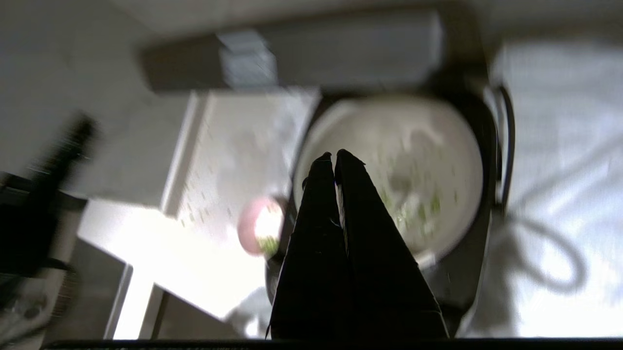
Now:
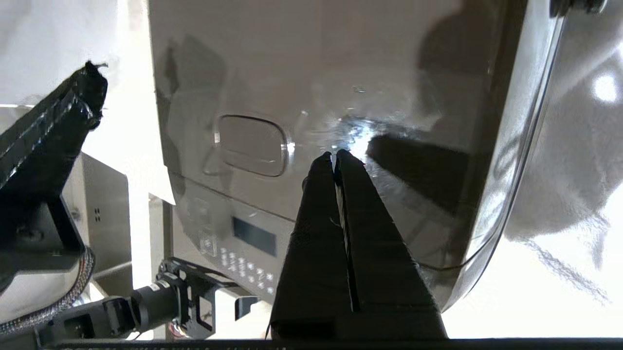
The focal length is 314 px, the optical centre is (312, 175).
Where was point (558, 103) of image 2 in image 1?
[499, 250]
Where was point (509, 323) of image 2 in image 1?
out of view
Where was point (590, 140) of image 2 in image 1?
[518, 272]
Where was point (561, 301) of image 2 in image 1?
out of view
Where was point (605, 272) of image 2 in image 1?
out of view
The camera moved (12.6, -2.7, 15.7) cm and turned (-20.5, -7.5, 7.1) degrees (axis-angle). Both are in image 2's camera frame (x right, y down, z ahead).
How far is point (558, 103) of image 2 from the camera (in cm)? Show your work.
In image 1: (499, 250)
Lens distortion: small
With the camera's turn undone = (499, 250) rotated by (20.5, 7.5, -7.1) degrees = (560, 109)
Disparity in y = 109 − 103 = 6 px, too small to triangulate
Depth by eye ≈ 23.6 cm
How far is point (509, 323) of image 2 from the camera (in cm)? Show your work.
In image 1: out of view, so can't triangulate
Depth by eye ≈ 29.2 cm
